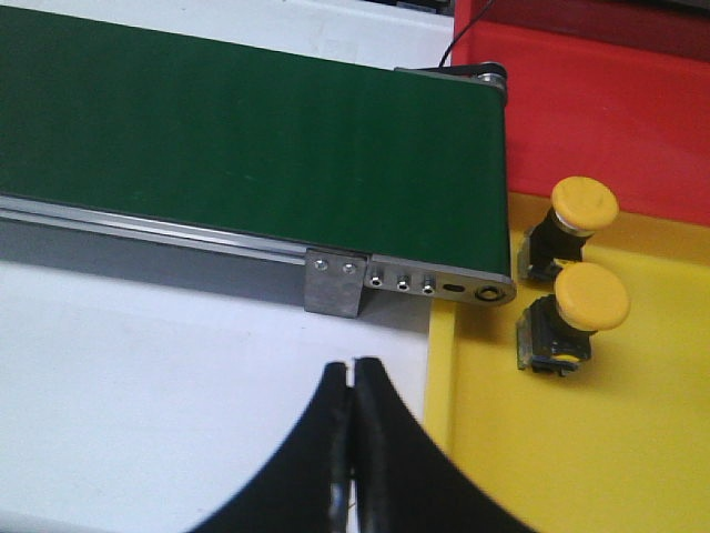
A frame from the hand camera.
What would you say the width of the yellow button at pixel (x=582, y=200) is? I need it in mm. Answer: 36 millimeters
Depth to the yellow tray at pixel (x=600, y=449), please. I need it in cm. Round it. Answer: 31 centimeters
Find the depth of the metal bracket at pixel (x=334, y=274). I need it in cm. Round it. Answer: 30 centimeters
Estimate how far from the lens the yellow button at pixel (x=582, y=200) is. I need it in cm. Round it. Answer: 31 centimeters
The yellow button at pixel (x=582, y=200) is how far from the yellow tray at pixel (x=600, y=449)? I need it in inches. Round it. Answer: 6 inches
